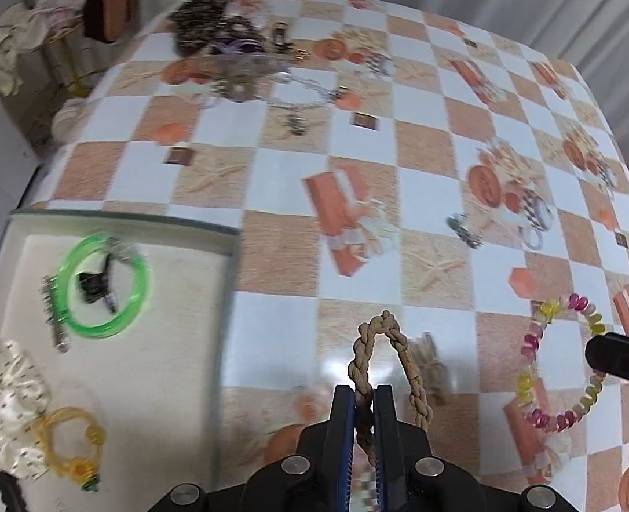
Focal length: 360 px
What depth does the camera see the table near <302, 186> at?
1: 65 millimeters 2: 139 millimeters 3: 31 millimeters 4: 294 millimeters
4

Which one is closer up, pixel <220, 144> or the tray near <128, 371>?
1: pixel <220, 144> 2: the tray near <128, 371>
2

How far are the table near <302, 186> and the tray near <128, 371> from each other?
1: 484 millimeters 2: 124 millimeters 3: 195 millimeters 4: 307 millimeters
3

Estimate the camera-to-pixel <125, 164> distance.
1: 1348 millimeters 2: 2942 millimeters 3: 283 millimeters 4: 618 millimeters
3

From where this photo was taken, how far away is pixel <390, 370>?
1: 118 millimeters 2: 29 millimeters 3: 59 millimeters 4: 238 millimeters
4

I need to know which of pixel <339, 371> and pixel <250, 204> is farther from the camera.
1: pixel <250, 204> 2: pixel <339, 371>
1

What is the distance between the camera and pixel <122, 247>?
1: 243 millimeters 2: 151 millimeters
1

